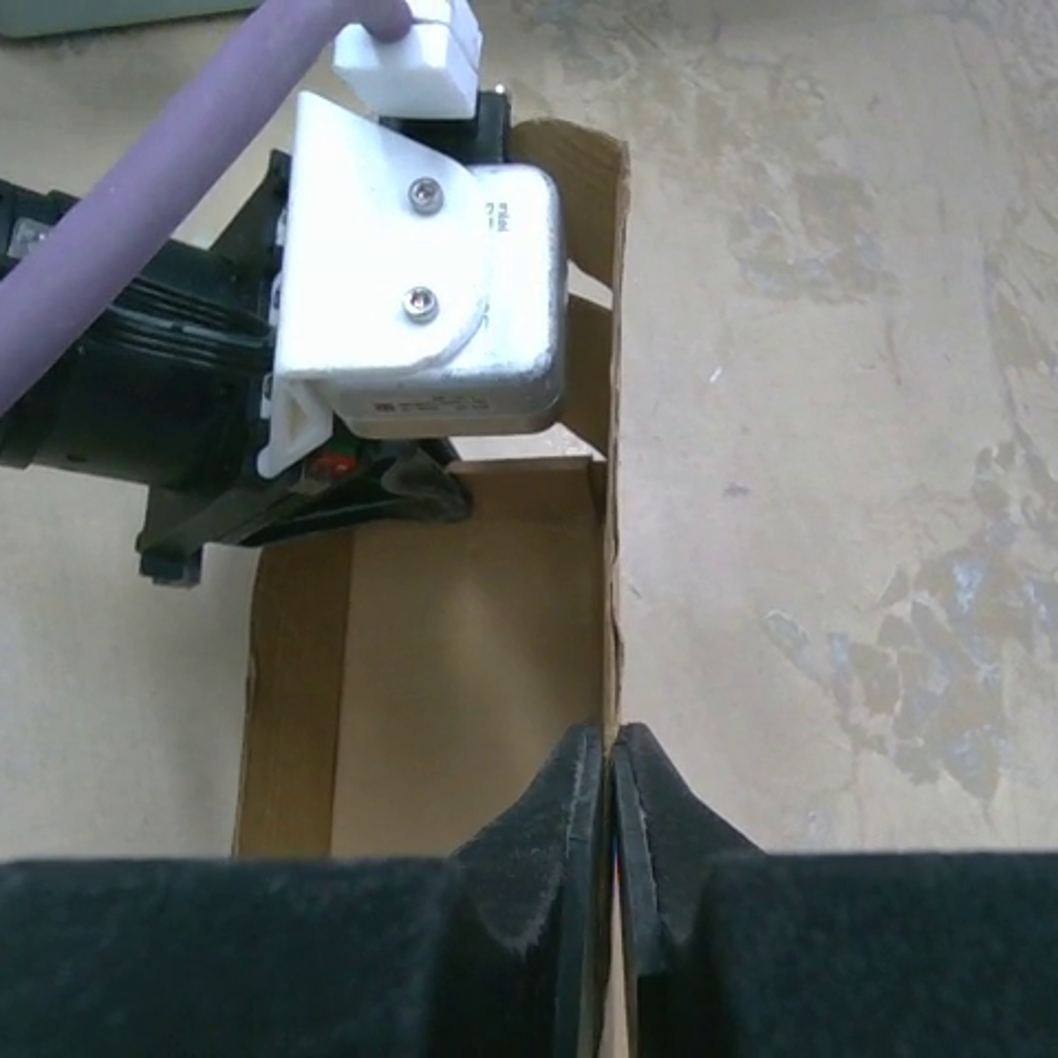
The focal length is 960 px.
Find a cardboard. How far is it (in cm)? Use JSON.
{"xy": [437, 651], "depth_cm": 33.5}
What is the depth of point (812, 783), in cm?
36.4
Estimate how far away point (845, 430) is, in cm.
41.9
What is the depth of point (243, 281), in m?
0.208
